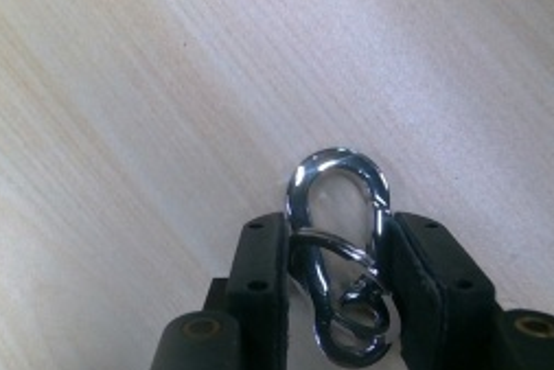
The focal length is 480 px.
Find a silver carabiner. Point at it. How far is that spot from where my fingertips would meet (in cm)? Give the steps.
Where the fingertips would meet: at (334, 252), depth ≈ 11.2 cm
Silver carabiner: at (353, 342), depth ≈ 9.6 cm
Ahead = object depth − fingertip depth = 9.6 − 11.2 = -1.6 cm
Right of the fingertips ≈ 0.3 cm
Down from the fingertips ≈ 1.7 cm
Distance = √(ahead² + right² + down²) = √((-1.6)² + 0.3² + 1.7²) = 2.4 cm
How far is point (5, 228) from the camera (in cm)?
11.9
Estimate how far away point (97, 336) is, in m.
0.118
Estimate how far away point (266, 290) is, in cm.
7.3
